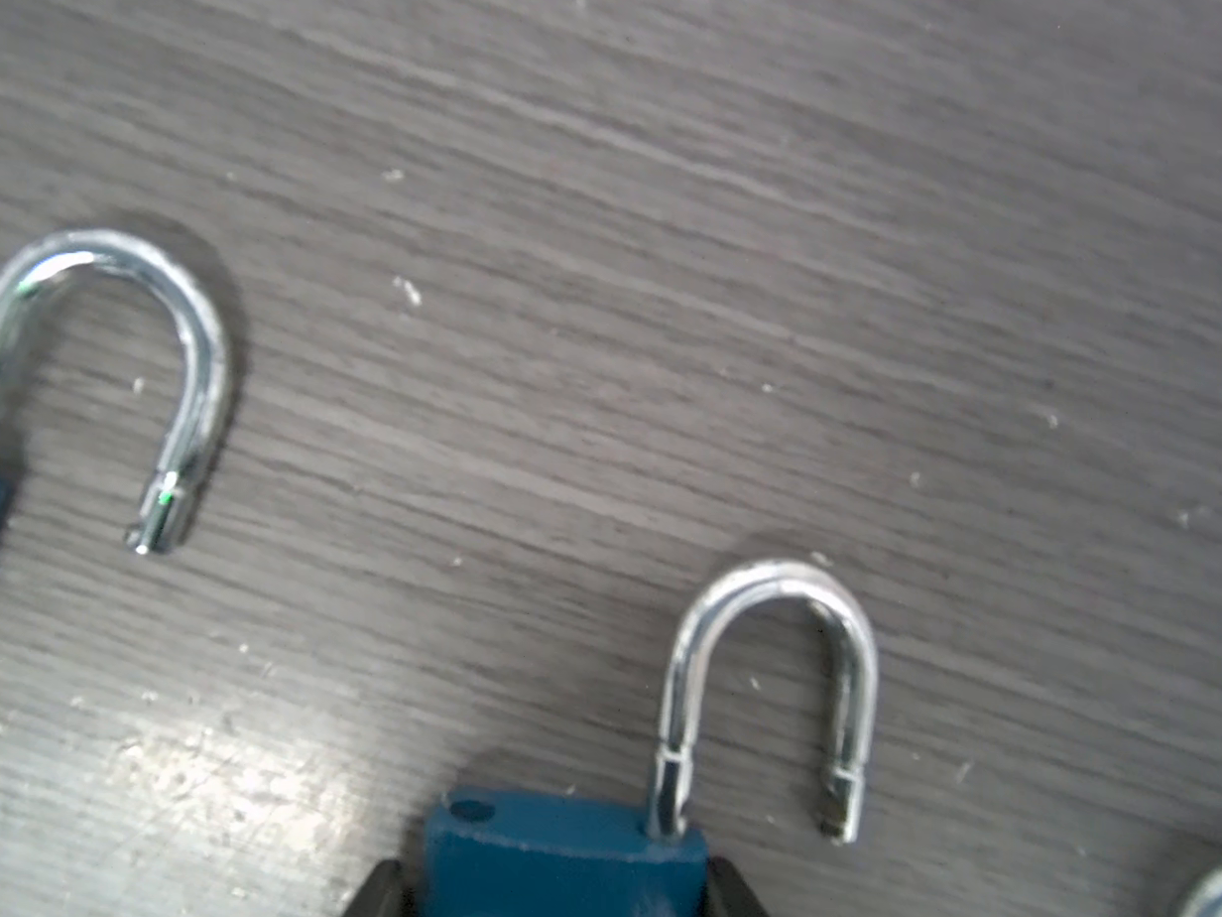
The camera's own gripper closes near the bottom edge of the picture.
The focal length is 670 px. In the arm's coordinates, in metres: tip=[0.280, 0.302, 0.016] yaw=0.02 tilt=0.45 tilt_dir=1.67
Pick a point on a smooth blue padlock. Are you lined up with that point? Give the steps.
Smooth blue padlock: pixel (561, 899)
Spot straight below the gripper: (547, 893)
Error right in the picture ≈ 0.002 m
Error up in the picture ≈ 0.006 m
Picture right, in the arm's axes = (cos(yaw), sin(yaw)) = (cos(0.02), sin(0.02)) = (1.000, 0.020)
Picture up, in the arm's axes = (-sin(yaw), cos(yaw)) = (-0.020, 1.000)
Move = error right × picture right + error up × picture up = 0.002 × (1.000, 0.020) + 0.006 × (-0.020, 1.000) = (0.002, 0.006) m
Goal = tip + move = (0.280, 0.302) + (0.002, 0.006) = (0.282, 0.308) m
Length of the move = √(0.002² + 0.006²) = 0.006 m
Lined up (within 0.02 m)? 0.006 < 0.02, so yes
